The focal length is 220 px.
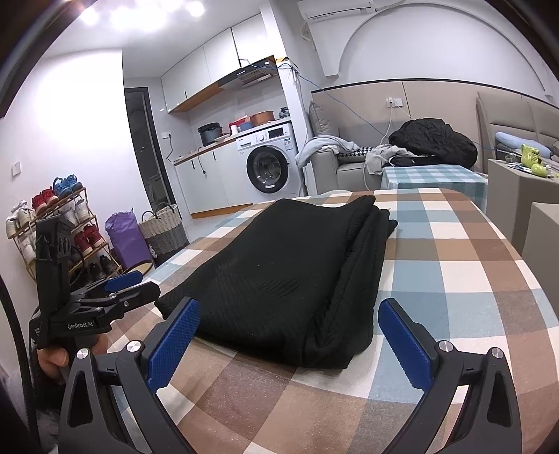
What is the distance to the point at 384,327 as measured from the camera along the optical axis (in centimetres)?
9.7

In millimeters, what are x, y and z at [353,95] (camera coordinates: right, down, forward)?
(859, -1864, 2272)

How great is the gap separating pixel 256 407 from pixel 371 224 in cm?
28.7

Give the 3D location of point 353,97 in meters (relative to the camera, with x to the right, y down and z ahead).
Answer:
(0.858, -1.842, 2.277)

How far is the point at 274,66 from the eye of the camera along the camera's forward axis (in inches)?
83.81

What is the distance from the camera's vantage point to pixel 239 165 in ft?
8.84

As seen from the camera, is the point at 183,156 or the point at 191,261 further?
the point at 183,156

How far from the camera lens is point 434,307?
0.562 feet

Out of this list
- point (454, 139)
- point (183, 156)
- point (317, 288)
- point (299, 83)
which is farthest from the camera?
point (183, 156)

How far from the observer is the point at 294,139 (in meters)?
2.32

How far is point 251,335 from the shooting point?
0.543 ft

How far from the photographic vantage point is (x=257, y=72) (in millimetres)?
2282

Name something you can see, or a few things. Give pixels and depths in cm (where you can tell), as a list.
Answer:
- shoe rack [84,223]
- purple bag [126,234]: 135.4 cm
- woven basket [164,229]: 151.9 cm

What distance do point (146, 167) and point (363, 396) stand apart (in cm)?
381.8

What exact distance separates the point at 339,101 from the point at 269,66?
104.5 centimetres

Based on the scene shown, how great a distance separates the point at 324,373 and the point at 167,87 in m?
4.35

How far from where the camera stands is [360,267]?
0.757 ft

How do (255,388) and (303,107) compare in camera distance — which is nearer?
(255,388)
